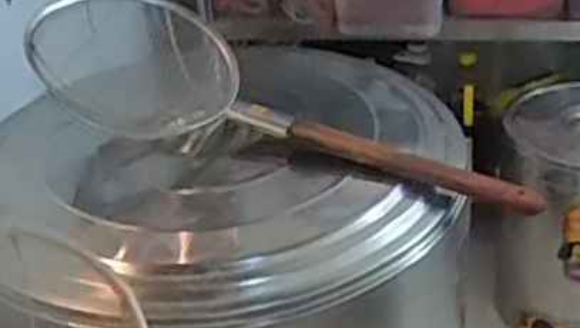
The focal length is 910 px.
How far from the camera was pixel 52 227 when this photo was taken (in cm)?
99.7

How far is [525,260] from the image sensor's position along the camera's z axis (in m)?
1.748

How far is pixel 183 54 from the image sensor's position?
116.1 centimetres

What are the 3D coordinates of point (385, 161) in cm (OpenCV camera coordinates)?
(10.4, -0.2, 98.7)

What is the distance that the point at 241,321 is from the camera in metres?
0.862

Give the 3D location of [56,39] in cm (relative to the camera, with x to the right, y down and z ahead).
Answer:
(-27.7, -14.8, 108.4)

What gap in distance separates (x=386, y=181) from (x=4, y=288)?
40.3cm

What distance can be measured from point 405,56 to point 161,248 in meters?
1.147

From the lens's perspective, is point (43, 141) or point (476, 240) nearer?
point (43, 141)

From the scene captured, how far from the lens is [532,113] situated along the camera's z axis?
1843mm

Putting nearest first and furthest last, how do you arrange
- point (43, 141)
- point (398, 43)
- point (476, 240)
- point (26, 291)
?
point (26, 291) < point (43, 141) < point (476, 240) < point (398, 43)

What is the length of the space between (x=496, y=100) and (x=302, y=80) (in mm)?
978

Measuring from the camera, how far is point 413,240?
0.925 m

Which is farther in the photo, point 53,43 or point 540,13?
point 540,13

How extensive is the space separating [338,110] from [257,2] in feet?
2.483

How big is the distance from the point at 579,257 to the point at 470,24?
20.48 inches

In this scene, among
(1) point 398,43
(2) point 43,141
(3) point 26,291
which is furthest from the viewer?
(1) point 398,43

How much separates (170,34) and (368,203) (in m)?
0.361

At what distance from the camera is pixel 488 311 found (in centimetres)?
180.5

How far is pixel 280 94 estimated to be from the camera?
49.42 inches

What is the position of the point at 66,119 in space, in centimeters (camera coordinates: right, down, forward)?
(-25.1, -5.0, 102.8)

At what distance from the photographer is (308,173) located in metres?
0.977
